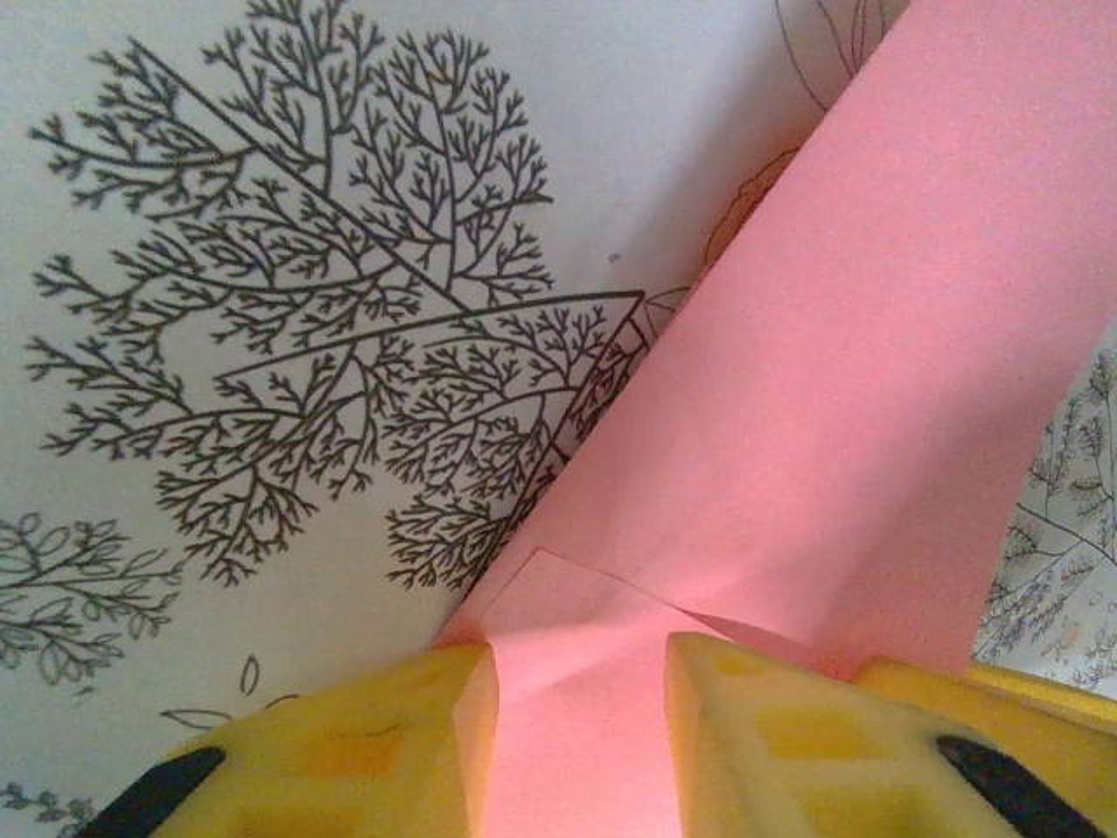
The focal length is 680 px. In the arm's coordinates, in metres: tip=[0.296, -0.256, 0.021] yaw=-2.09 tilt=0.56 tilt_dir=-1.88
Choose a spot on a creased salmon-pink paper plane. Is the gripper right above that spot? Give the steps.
Creased salmon-pink paper plane: at (800, 475)
Spot straight below the gripper: (566, 657)
Offset right in the picture ≈ 0.041 m
Offset up in the picture ≈ 0.020 m
Picture right, in the arm's axes = (cos(yaw), sin(yaw)) = (cos(-2.09), sin(-2.09)) = (-0.496, -0.868)
Picture up, in the arm's axes = (-sin(yaw), cos(yaw)) = (0.868, -0.496)
Move = offset right × picture right + offset up × picture up = 0.041 × (-0.496, -0.868) + 0.020 × (0.868, -0.496) = (-0.003, -0.046) m
Target = tip + move = (0.296, -0.256) + (-0.003, -0.046) = (0.293, -0.302) m
Length of the move = √((-0.003)² + (-0.046)²) = 0.046 m
Lined up (within 0.02 m)? 0.046 ≥ 0.02, so no
